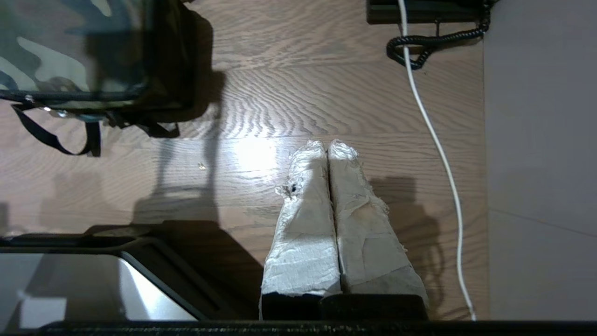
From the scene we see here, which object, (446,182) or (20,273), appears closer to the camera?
(20,273)

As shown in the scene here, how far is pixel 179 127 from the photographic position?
0.59 metres

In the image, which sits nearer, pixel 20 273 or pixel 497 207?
pixel 20 273

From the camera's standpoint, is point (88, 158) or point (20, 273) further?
point (88, 158)

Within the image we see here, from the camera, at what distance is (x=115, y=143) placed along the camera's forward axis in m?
0.60

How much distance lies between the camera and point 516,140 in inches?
18.90

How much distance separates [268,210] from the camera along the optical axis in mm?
589

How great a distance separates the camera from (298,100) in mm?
579

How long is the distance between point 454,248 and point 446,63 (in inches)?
13.86

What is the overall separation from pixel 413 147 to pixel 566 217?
0.25 meters

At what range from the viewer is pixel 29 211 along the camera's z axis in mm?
606

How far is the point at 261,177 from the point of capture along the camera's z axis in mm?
586

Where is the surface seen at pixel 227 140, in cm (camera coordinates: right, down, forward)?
(-14.2, -5.8, 58.7)

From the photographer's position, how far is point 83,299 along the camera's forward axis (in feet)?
1.29

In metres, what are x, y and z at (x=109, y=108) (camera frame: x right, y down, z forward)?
(-0.292, -0.094, 0.458)

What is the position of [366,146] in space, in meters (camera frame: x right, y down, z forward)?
(0.127, -0.045, 0.576)

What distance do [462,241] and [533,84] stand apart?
0.30 meters

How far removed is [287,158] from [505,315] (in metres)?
0.48

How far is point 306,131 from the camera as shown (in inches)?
22.85

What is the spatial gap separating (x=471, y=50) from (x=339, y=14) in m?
0.26

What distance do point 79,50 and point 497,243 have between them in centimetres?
74.2
